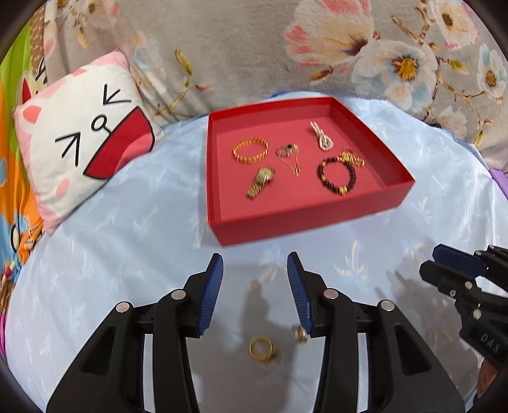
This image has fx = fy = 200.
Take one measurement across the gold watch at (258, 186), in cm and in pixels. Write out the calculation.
Physical size ≈ 4.9 cm
Endpoints: (252, 199), (269, 167)
Size in the image = sqrt((269 - 252)^2 + (199 - 167)^2) = 36 px
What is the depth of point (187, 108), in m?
0.425
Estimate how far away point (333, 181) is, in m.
0.251
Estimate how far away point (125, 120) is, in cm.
31.5
